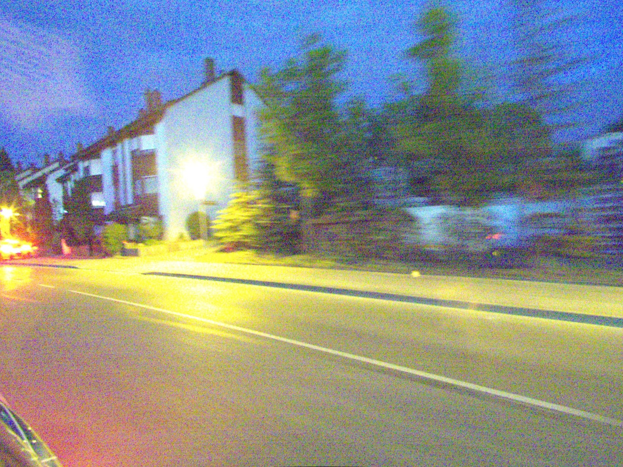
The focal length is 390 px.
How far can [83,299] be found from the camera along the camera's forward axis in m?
10.1

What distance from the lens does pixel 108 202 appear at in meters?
31.6

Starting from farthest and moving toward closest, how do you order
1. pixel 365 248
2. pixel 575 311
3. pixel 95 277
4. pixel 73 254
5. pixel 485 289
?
pixel 73 254 → pixel 95 277 → pixel 365 248 → pixel 485 289 → pixel 575 311

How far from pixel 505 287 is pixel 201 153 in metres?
22.4

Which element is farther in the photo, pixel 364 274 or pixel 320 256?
pixel 320 256

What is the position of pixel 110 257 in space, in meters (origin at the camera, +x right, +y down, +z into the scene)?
(-12.59, 1.44, 24.92)

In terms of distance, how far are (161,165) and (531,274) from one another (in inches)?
892

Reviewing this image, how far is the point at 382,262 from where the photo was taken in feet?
39.6

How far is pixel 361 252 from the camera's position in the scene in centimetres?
1295

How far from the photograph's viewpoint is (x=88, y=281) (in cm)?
1478

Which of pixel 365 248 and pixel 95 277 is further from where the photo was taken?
pixel 95 277

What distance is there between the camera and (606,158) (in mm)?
16880

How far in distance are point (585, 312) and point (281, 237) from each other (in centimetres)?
1244

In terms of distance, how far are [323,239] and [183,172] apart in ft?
43.7

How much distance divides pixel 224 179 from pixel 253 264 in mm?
13612

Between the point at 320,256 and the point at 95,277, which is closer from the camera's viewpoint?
the point at 320,256

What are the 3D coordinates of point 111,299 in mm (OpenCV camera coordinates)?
(-5033, 1607, 9992)

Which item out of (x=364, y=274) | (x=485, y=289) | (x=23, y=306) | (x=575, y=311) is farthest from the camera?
(x=364, y=274)

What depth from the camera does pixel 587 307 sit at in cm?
632

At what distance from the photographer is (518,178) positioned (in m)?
8.49

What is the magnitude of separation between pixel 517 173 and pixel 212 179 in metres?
21.6

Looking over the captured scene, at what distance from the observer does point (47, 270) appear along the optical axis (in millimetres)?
21418

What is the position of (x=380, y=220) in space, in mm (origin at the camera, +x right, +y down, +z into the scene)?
(2503, -451, 14027)
